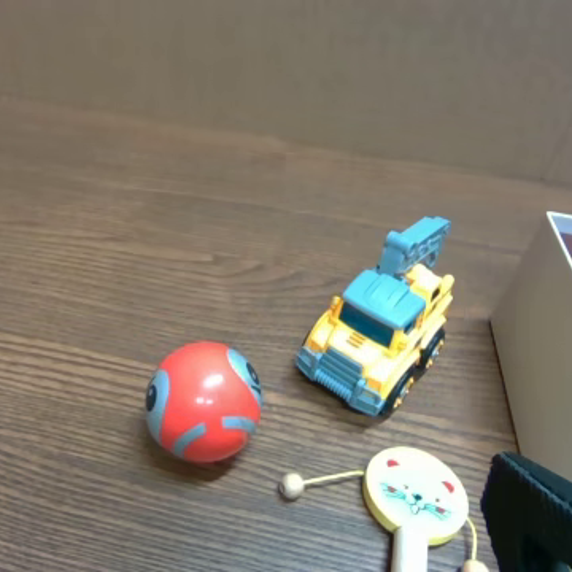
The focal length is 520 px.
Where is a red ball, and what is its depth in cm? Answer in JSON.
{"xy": [200, 402], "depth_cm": 23.5}
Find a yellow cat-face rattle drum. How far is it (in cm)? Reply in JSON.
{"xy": [415, 493], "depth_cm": 25.5}
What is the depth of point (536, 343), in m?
0.299
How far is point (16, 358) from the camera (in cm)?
31.3
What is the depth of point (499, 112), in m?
0.538
